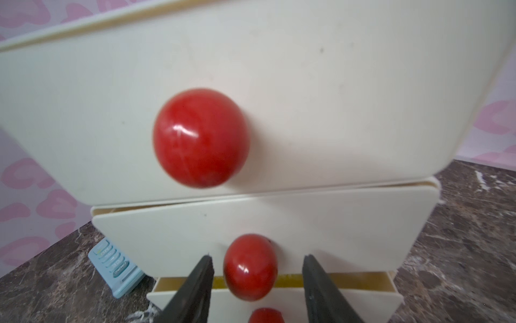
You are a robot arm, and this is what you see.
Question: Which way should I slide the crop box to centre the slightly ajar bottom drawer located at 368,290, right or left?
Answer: right

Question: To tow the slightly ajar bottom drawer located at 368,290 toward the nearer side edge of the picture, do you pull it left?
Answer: no

